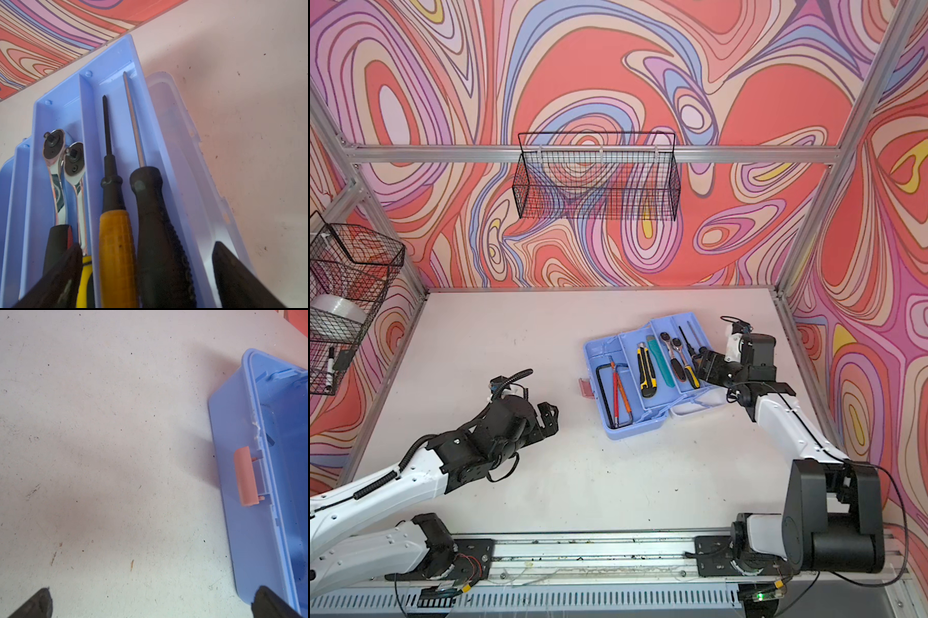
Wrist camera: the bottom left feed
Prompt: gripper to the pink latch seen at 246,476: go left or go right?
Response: right

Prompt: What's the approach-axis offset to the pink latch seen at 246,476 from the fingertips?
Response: 3.9 in

